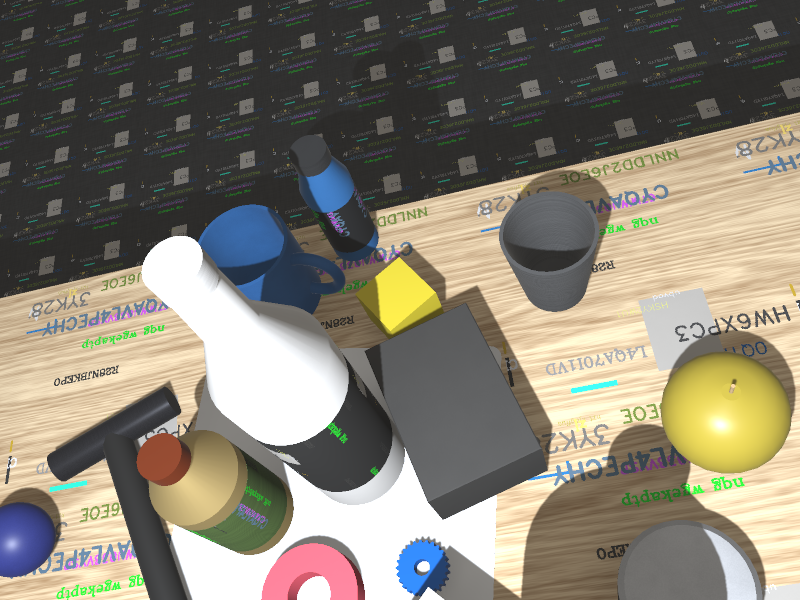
Measured from the camera, the closer of the mug at [256, 249] and the gear at [413, 561] is the gear.
Going straight from the bottle at [216, 491] to the mug at [256, 249] covers 0.26 metres.
The spot at pixel [245, 207] appears at a camera distance of 0.65 metres.
The depth of the bottle at [216, 491] is 0.51 metres.
The distance between the lens and the spot at pixel [259, 403] is 0.43 metres.
